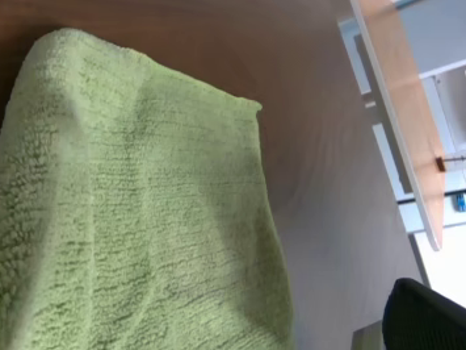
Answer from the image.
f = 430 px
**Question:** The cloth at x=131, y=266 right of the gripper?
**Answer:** no

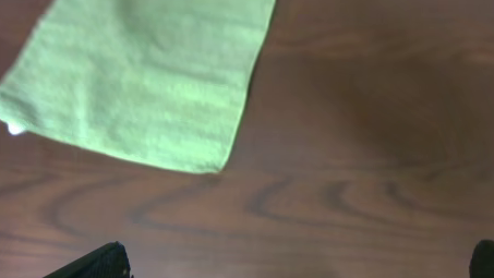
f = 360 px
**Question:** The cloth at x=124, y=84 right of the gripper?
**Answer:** no

